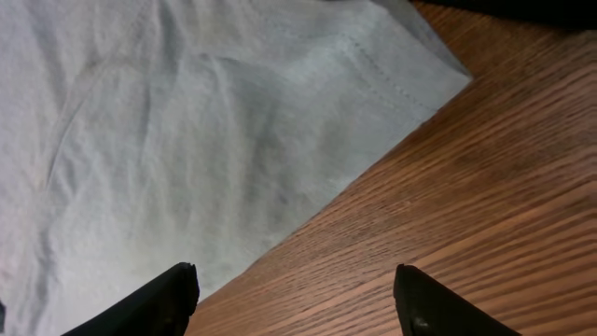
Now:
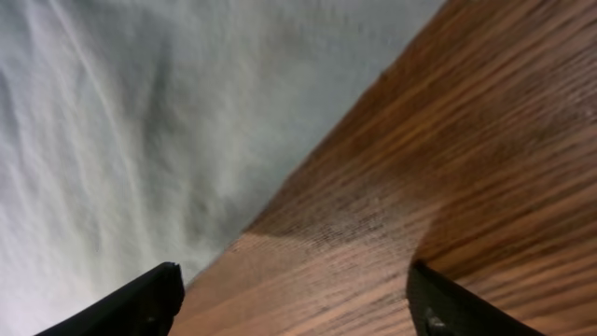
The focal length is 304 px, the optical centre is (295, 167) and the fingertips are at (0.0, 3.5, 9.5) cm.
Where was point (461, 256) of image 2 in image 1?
[463, 245]
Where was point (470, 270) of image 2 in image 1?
[470, 255]
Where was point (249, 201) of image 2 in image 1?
[321, 197]
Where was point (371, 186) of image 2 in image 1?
[406, 193]
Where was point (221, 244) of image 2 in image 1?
[292, 228]
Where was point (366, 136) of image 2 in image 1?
[406, 159]
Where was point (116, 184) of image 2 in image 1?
[217, 180]
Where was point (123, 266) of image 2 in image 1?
[204, 243]
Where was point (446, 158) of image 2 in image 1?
[458, 177]
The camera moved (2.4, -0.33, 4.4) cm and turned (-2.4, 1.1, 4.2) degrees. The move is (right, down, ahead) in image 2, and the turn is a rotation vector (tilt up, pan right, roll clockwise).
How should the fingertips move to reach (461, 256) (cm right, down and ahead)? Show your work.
Same point in image 1: (463, 245)
Lens distortion: small
Corrected for the turn = (463, 245) rotated by (2.4, -1.1, -4.2) degrees = (459, 219)
Disparity in y = 219 − 256 = -37 px
Pixels from centre = 219 − 167 = 52 px
Depth = (focal length × move down − pixels from centre × move ahead) / disparity = (304 × (-0.33) − 52 × 4.4) / (-37) = (-100.32 − 228.8) / (-37) = -329.12 / (-37) = 8.9 cm
Right of the camera = (x − centre x) × depth / focal length = (461 − 295) × 8.9 / 304 = 4.9 cm
Down from the camera = (y − centre y) × depth / focal length = (256 − 167) × 8.9 / 304 = 2.6 cm
From the fingertips = (right, down, depth) − fingertips = (4.9, 2.6, 8.9) − (0.0, 3.5, 9.5) = (4.9, -0.9, -0.6) cm
Would the fingertips close on that exact spot? maybe
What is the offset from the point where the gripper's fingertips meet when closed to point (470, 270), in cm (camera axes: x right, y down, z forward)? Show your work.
Same point in image 1: (470, 255)
Lens distortion: small
Corrected for the turn = (470, 255) rotated by (2.4, -1.1, -4.2) degrees = (466, 228)
Disparity in y = 228 − 270 = -42 px
Pixels from centre = 228 − 167 = 61 px
Depth = (focal length × move down − pixels from centre × move ahead) / disparity = (304 × (-0.33) − 61 × 4.4) / (-42) = (-100.32 − 268.4) / (-42) = -368.72 / (-42) = 8.8 cm
Right of the camera = (x − centre x) × depth / focal length = (470 − 295) × 8.8 / 304 = 5.1 cm
Down from the camera = (y − centre y) × depth / focal length = (270 − 167) × 8.8 / 304 = 3.0 cm
From the fingertips = (right, down, depth) − fingertips = (5.1, 3.0, 8.8) − (0.0, 3.5, 9.5) = (5.1, -0.5, -0.7) cm
Would the fingertips close on that exact spot? no
